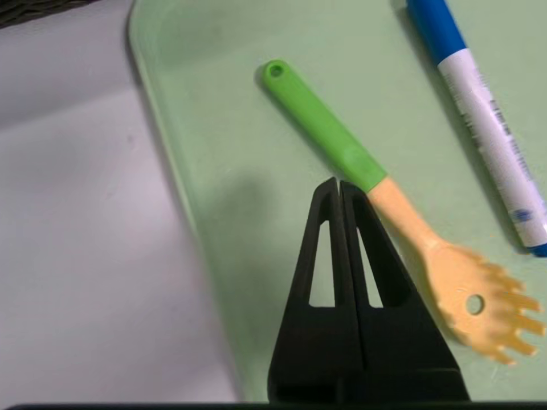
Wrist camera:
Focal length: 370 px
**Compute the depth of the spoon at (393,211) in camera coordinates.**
6.8 inches

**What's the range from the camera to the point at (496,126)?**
6.7 inches

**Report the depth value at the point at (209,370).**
6.9 inches

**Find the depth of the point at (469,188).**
7.1 inches

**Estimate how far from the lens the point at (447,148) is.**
7.2 inches

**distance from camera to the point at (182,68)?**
7.3 inches

